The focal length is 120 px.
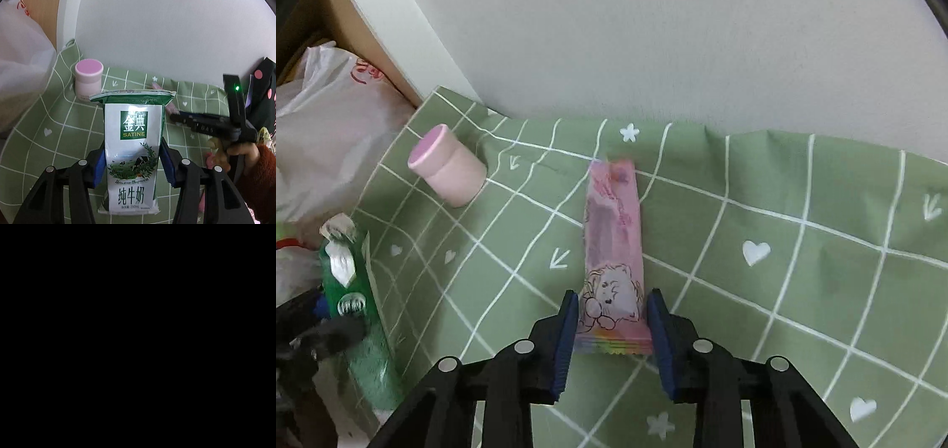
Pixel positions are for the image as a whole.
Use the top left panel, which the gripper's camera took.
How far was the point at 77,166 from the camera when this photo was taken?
0.225 feet

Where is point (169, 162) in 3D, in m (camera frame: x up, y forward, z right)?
(-0.039, 0.080, 0.024)

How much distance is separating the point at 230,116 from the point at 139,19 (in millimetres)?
245

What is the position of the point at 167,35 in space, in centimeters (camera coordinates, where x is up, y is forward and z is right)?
(16.9, 20.7, 6.8)

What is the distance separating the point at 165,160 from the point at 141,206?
0.06 metres

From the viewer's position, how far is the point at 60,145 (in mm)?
141

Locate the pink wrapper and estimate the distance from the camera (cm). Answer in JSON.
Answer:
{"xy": [170, 107], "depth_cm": 25.3}

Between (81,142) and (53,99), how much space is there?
8.0 cm

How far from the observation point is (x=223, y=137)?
0.444 feet

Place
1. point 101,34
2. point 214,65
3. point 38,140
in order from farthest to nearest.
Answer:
point 214,65 → point 101,34 → point 38,140

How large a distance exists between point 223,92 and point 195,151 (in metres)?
0.22

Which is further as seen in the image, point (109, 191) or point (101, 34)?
point (101, 34)

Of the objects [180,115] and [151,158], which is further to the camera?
[180,115]

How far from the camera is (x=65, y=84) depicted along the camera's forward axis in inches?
6.29

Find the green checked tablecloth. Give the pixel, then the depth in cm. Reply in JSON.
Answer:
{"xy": [41, 135], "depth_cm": 12.6}

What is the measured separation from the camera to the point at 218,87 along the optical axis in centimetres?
28.6

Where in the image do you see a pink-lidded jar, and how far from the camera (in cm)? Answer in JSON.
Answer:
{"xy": [88, 77], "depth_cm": 16.1}

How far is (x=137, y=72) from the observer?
281mm

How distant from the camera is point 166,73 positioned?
0.29 metres

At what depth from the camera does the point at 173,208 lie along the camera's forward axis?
0.453 ft
